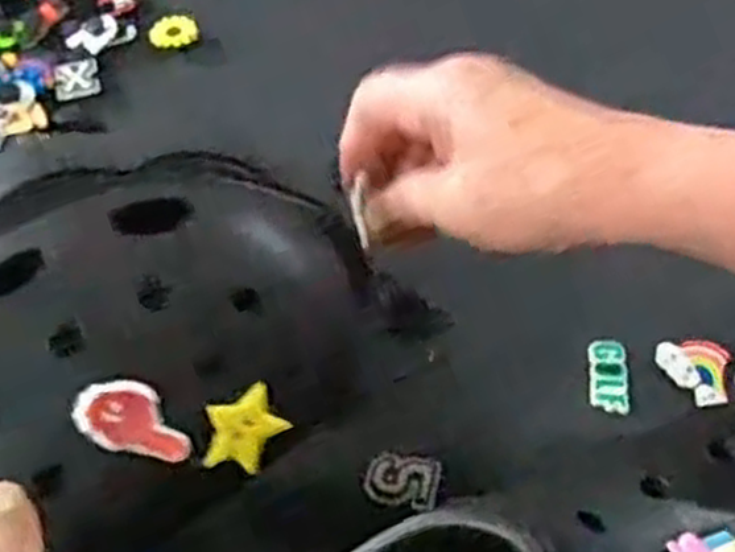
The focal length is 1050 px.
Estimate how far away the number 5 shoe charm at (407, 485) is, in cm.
37.7
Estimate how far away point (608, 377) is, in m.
0.40
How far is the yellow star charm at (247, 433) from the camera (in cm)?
29.4
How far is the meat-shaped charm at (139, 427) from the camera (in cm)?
27.8
